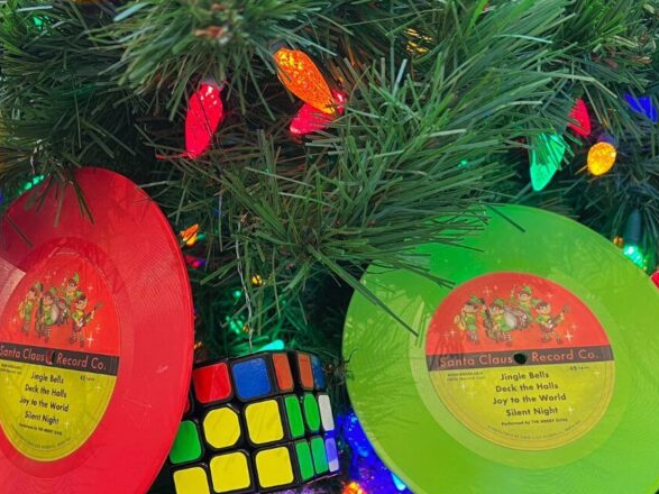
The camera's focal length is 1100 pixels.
Looking at the rubik's cube ornament at x=253, y=428, how wide is it (cm)? Answer in JSON. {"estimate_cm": 6.4}
dist the record center label at x=55, y=358 to the rubik's cube ornament at x=253, y=428 (cm)? Answer in JSON. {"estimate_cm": 9.3}
